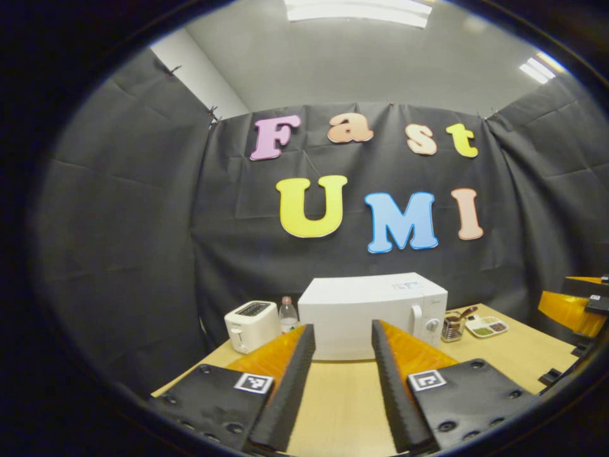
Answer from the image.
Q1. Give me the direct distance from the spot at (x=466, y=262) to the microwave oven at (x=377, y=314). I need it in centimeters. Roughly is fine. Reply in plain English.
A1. Measured in 3D, the distance from the spot at (x=466, y=262) to the microwave oven at (x=377, y=314) is 70 cm.

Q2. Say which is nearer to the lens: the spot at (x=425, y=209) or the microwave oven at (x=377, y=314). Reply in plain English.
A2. Of the two, the spot at (x=425, y=209) and the microwave oven at (x=377, y=314), the one nearest the camera is the microwave oven at (x=377, y=314).

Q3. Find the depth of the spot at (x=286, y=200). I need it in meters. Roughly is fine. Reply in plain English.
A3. The camera is separated from the spot at (x=286, y=200) by 0.98 m.

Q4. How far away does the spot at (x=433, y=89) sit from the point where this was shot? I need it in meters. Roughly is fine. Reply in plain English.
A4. The distance between the lens and the spot at (x=433, y=89) is 1.48 m.

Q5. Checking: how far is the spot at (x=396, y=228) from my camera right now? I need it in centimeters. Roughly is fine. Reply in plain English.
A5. Along the camera's viewing axis, the spot at (x=396, y=228) is 90 cm out.

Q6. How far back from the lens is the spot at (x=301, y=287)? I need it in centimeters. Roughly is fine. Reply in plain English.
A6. Along the camera's viewing axis, the spot at (x=301, y=287) is 92 cm out.

